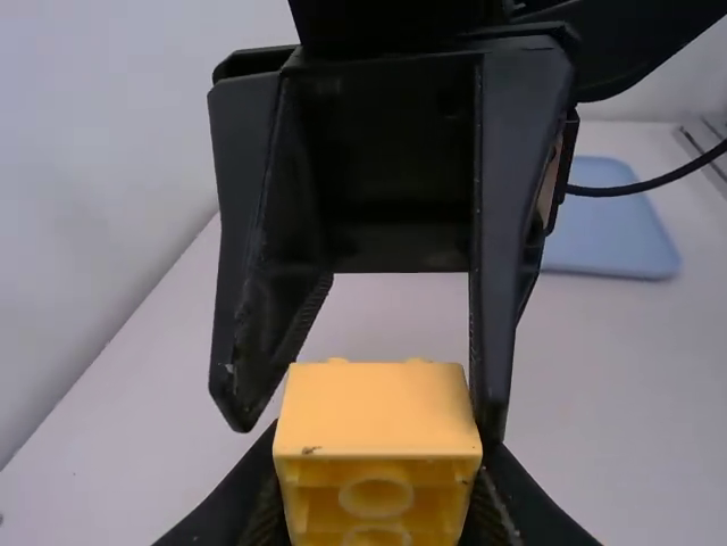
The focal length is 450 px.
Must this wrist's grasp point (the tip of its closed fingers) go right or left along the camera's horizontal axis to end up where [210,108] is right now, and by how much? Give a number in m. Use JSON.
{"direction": "left", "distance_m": 0.039}

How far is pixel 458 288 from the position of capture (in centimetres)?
46.7

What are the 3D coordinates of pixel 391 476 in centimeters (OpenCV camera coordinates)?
(0.3, 3.1, 6.9)

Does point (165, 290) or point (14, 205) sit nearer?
point (14, 205)

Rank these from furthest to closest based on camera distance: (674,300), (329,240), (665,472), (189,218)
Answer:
(189,218) > (674,300) > (665,472) > (329,240)

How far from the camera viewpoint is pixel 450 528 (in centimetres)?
7.7

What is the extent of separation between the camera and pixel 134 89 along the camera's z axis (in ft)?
1.503

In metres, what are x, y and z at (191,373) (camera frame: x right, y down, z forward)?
(-0.163, 0.086, 0.396)

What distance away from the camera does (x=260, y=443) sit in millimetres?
78

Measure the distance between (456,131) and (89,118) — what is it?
16.56 inches

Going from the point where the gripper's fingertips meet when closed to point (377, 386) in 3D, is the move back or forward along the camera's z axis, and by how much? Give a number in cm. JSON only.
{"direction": "back", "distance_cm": 1.7}

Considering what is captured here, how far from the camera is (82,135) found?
40.1 centimetres

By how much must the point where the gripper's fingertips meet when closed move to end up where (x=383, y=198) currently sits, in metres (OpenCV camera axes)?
(0.003, -0.058, 0.039)

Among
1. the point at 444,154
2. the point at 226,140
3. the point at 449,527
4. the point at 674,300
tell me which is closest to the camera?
the point at 449,527

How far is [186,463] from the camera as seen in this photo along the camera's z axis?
32.9 cm

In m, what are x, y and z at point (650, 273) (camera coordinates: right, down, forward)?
(0.292, -0.004, 0.464)

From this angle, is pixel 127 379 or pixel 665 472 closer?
pixel 665 472

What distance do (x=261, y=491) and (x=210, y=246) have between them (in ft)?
1.719

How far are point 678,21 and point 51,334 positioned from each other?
1.566 feet

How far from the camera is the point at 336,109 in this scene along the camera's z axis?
11.6 centimetres

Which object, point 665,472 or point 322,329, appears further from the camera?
point 322,329

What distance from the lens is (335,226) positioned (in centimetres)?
14.0

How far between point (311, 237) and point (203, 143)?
0.534 m

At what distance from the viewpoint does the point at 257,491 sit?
63 millimetres

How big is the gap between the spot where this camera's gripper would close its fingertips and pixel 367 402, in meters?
0.025

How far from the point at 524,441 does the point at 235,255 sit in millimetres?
311
